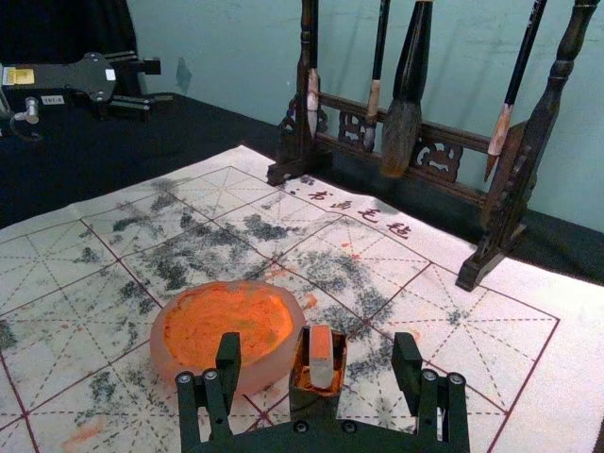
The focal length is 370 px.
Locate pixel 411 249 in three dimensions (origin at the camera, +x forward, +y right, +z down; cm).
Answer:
(33.8, 10.1, 2.1)

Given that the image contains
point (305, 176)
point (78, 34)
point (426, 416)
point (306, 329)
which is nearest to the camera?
point (426, 416)

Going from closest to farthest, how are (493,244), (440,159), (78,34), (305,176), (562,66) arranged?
(562,66) → (493,244) → (440,159) → (305,176) → (78,34)

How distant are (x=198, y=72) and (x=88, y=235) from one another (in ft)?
1.663

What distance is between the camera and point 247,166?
1.628 ft

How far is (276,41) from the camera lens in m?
0.572

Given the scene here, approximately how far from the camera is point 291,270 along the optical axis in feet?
1.044

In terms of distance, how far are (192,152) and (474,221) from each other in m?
0.386

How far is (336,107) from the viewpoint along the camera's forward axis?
395mm

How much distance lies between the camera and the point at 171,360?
22.4 cm

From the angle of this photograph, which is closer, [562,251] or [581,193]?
[562,251]

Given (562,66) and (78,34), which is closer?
(562,66)

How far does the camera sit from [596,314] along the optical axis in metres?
0.267

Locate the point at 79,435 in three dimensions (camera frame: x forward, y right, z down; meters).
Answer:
(0.203, -0.122, 0.116)

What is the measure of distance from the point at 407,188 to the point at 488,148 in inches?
6.05

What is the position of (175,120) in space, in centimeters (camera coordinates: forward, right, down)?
(66.5, -22.4, -19.1)

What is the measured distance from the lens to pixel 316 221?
381 millimetres

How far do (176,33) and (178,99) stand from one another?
12.9 cm

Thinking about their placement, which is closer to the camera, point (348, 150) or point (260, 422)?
point (260, 422)

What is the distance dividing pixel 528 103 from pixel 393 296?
0.828 feet

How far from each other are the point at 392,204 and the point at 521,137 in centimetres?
15.8

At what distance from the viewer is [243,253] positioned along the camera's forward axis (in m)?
0.340

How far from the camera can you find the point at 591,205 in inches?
14.19
